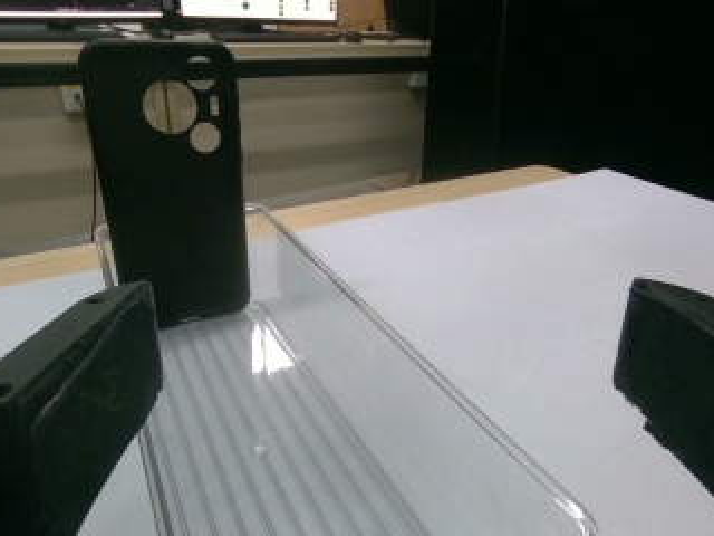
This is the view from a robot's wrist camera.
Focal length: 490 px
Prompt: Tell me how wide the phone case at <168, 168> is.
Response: It's about 7.7 cm across.

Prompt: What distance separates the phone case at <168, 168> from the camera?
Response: It's 27.3 cm away.

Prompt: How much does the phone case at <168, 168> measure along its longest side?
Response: It's about 16.6 cm long.

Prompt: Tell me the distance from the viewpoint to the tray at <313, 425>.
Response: About 24.7 cm.

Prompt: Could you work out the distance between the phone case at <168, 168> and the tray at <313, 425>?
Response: Close to 16.2 cm.

